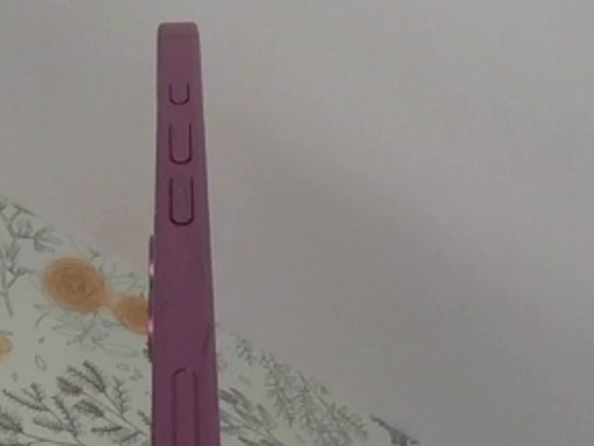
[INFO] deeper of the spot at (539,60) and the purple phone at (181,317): The spot at (539,60)
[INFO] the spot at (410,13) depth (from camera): 398 mm
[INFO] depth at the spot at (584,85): 397 mm
